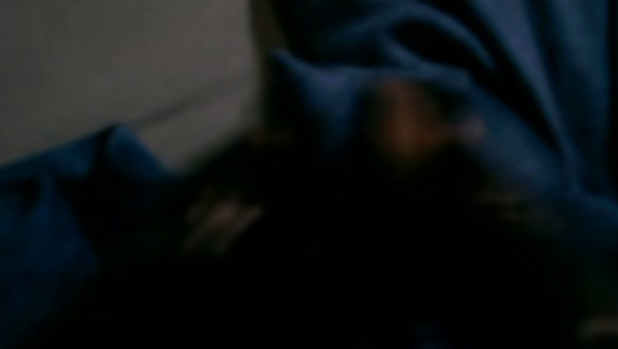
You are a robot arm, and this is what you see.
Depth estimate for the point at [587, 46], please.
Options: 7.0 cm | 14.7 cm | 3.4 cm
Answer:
14.7 cm
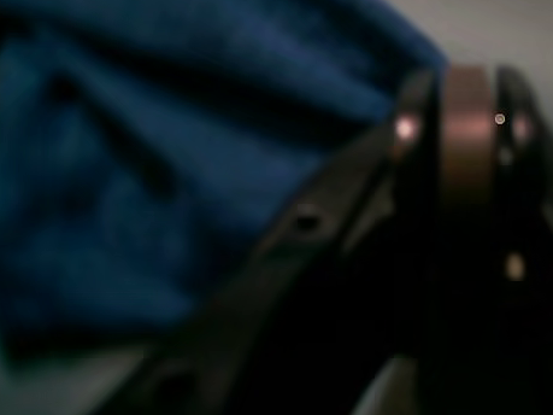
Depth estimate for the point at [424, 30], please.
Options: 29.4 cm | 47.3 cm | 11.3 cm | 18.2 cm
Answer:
11.3 cm
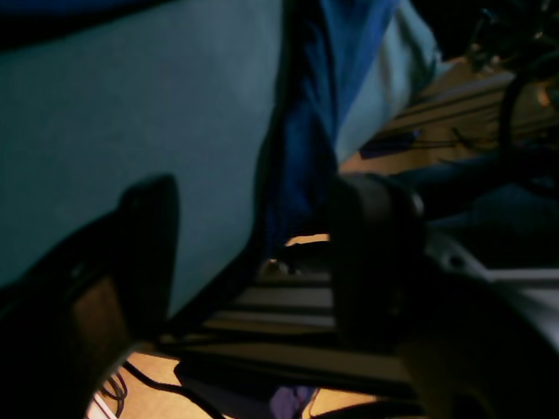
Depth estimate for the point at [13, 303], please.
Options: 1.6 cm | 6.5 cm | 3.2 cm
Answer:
6.5 cm
